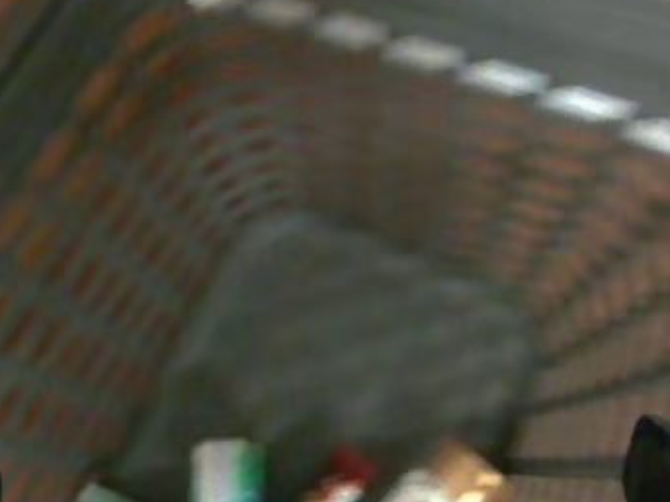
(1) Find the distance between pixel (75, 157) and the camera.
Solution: It's about 304 mm away.
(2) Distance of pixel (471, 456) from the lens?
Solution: The camera is 370 mm from pixel (471, 456).
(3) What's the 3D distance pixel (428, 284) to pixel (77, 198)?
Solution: approx 239 mm
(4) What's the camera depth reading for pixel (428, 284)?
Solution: It's roughly 445 mm from the lens.
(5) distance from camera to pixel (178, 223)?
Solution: About 401 mm from the camera.
